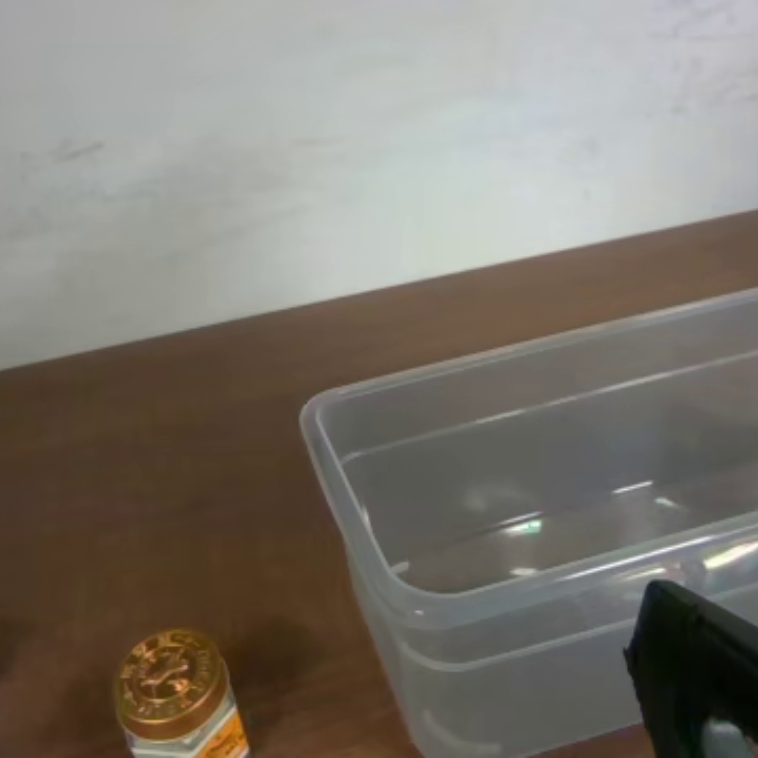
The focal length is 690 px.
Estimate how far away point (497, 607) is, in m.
0.192
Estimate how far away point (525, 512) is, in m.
0.350
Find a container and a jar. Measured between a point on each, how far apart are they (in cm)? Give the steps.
Container: pixel (567, 466), depth ~ 34.2 cm
Jar: pixel (177, 716), depth ~ 22.7 cm
Difference across the image ~ 18.6 cm
Depth difference = 34.2 - 22.7 = 11.5 cm
Total distance = sqrt(difference across the image**2 + depth difference**2) = sqrt(18.6**2 + 11.5**2) = 21.9 cm
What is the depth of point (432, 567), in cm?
33.5
